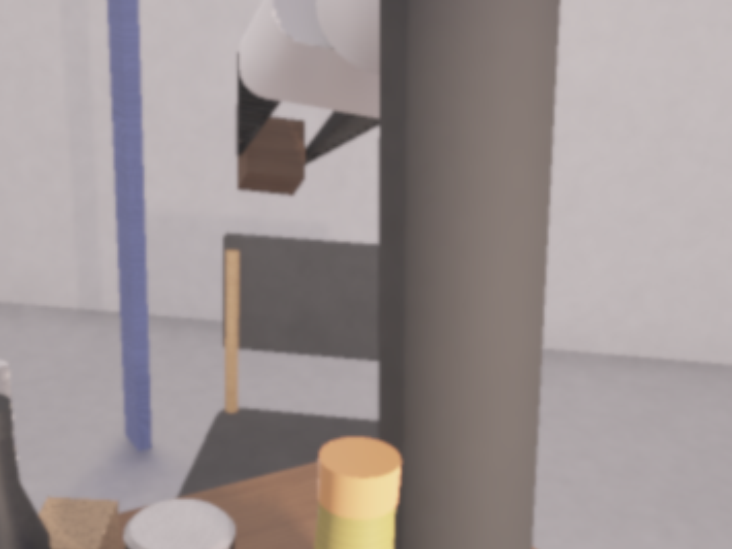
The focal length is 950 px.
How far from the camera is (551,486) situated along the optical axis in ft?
8.861

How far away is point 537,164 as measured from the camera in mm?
436

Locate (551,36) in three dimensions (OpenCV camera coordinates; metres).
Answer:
(0.081, -0.103, 0.430)

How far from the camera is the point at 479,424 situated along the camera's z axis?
1.465 ft

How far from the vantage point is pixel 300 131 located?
67.8 centimetres

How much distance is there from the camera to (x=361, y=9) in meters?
0.477

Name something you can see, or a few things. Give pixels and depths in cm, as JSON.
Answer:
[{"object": "block", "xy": [275, 157], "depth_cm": 66.5}]

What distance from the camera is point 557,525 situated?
2511 millimetres

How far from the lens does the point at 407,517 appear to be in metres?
0.466

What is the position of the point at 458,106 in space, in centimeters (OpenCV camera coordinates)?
(4.0, -7.2, 41.9)

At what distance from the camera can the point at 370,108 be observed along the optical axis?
0.575 m
